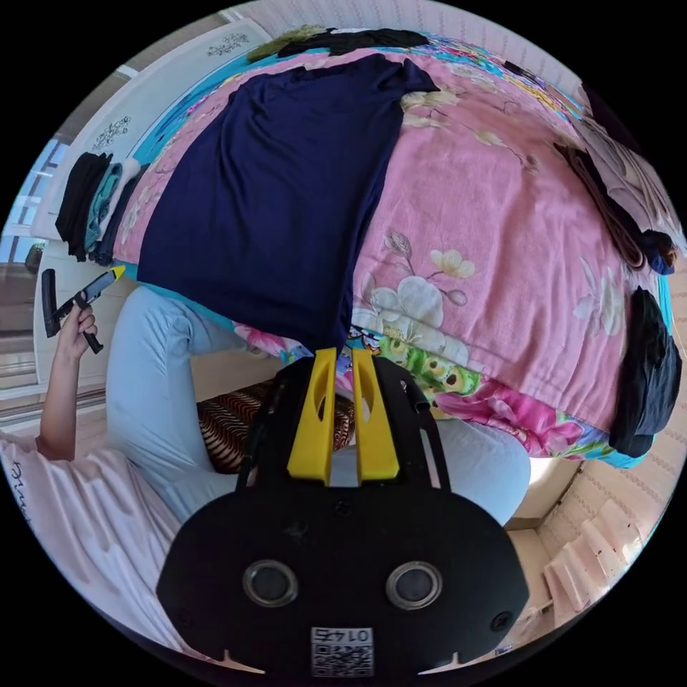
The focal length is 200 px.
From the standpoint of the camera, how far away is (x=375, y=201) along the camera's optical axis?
15.7 cm

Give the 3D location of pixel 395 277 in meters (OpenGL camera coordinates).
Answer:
(0.046, 0.063, -0.163)

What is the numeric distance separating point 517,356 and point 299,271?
8.95 inches

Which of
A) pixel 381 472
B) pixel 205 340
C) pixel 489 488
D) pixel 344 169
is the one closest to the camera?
pixel 381 472

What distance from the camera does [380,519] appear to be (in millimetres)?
41

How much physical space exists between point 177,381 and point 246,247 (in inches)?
10.71

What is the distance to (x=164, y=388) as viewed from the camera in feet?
0.848

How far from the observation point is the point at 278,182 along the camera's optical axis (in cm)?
17.5

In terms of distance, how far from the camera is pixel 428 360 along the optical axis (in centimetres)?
18.2

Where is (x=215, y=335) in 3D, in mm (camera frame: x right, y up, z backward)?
(-328, 40, -465)

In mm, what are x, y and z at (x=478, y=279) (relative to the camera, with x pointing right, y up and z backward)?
(120, 62, -146)

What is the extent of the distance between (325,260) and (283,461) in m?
0.171

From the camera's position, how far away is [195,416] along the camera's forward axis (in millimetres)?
301

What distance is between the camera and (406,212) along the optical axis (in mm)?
155

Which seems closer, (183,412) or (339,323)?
(339,323)

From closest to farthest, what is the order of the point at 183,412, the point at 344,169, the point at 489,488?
the point at 489,488 < the point at 344,169 < the point at 183,412

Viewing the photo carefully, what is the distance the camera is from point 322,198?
16.8 cm

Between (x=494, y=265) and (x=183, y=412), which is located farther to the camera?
(x=183, y=412)

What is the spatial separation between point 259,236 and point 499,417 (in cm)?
33.8

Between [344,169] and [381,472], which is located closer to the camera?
[381,472]

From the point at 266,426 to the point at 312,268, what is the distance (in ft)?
0.514

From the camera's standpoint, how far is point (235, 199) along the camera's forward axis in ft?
0.623

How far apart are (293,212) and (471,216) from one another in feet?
0.582
